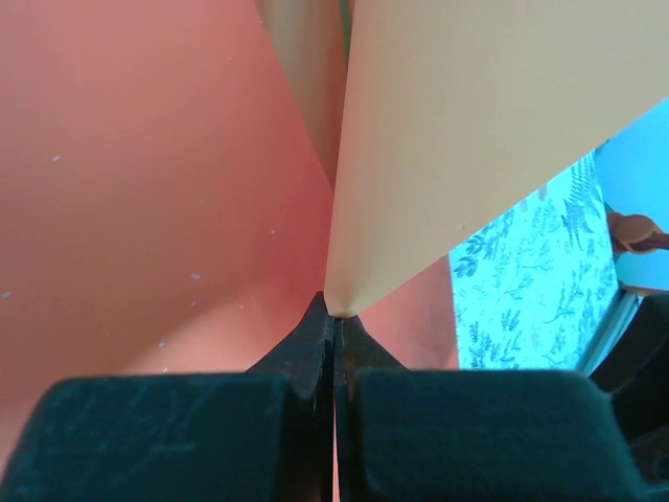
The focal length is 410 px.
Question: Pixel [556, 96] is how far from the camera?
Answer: 0.16 m.

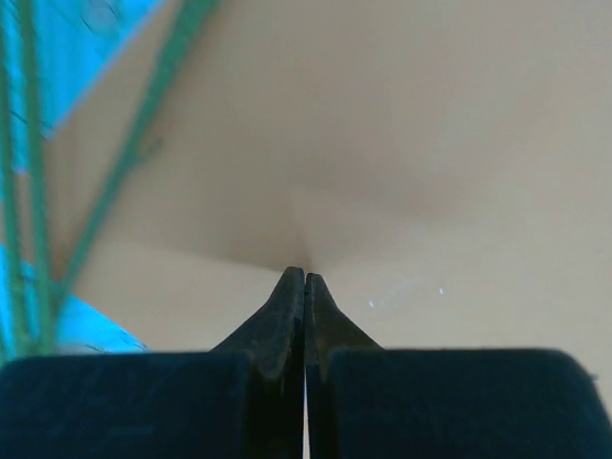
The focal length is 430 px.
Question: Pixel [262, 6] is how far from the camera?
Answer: 0.12 m.

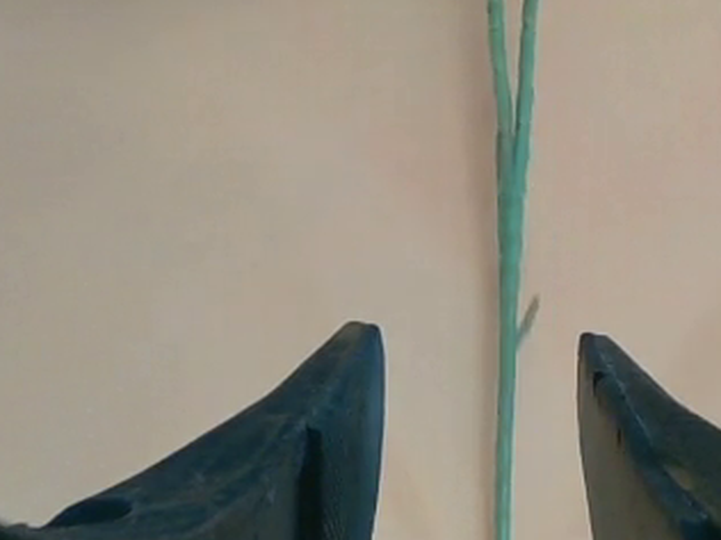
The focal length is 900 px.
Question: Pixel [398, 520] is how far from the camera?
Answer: 0.26 m.

